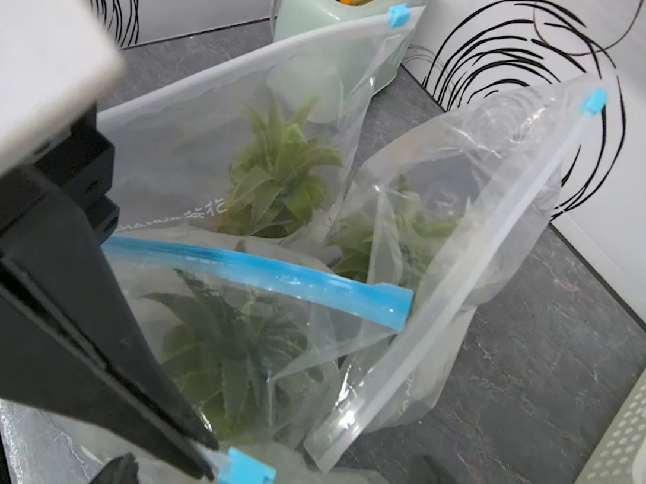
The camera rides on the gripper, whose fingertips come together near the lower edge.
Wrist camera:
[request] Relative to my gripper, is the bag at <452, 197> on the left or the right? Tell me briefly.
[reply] right
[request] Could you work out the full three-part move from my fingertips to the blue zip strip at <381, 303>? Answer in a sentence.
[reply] Move 4.0 cm to the right, 0.4 cm up and 6.3 cm forward.
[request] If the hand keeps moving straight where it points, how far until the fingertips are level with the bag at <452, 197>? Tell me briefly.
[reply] Close to 14.7 cm.
